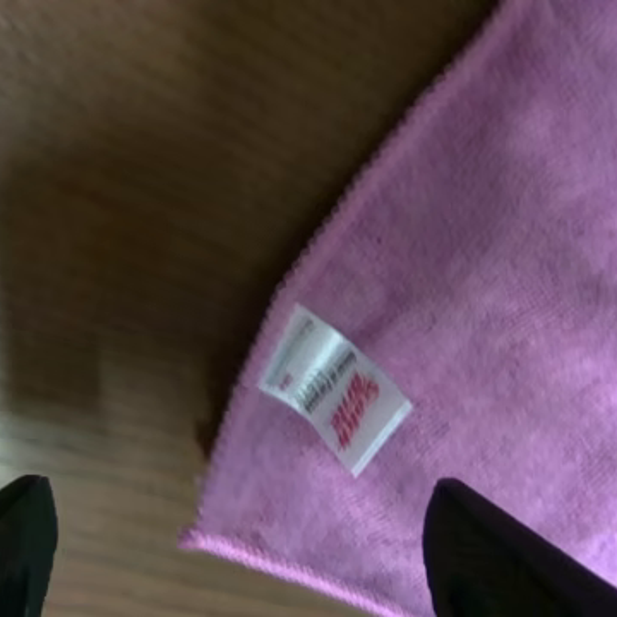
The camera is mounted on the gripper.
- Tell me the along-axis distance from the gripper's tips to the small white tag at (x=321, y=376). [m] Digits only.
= 0.038
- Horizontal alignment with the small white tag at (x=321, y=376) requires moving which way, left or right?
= right
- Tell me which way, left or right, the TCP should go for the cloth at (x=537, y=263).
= right
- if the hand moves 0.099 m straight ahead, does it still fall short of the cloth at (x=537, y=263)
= no
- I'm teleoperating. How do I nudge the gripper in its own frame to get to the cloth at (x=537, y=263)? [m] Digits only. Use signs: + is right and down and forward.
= [0.076, -0.022, 0.059]
